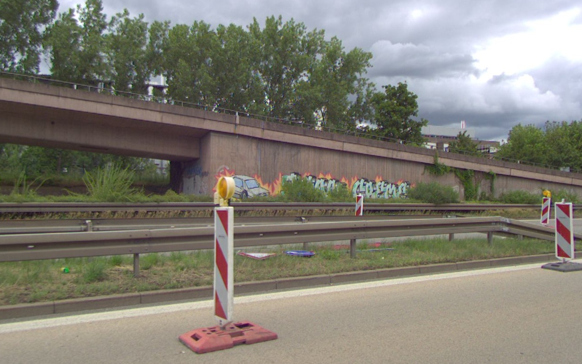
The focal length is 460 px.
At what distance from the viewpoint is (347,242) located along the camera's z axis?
8457mm

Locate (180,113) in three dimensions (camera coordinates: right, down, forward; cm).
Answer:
(-721, -431, 2956)

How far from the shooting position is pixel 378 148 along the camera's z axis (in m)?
38.4

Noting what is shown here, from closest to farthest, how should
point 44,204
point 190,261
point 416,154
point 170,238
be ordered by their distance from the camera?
point 170,238 < point 190,261 < point 44,204 < point 416,154

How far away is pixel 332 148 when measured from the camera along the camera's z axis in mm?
36351

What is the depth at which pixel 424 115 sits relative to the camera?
54.4 meters

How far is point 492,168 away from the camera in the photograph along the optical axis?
45746 millimetres

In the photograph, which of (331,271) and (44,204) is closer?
(331,271)

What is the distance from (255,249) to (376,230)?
228 centimetres

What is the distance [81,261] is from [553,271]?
8.31 m

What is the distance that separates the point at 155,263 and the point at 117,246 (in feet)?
3.05

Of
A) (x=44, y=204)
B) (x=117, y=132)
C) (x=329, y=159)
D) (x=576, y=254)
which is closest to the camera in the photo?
(x=576, y=254)

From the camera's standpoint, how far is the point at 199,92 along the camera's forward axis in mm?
49922

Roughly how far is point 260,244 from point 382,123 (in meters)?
45.6

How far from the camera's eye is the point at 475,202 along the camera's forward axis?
2627 centimetres

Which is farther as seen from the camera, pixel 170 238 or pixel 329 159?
pixel 329 159

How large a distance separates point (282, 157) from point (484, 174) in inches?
877

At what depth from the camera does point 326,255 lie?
815 cm

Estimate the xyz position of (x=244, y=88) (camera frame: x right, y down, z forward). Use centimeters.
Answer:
(-464, -889, 4543)

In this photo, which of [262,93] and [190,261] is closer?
[190,261]

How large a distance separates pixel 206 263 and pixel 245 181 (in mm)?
25565

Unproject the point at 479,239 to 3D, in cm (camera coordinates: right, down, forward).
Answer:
(404, 121, 1044)

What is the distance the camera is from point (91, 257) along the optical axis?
657cm
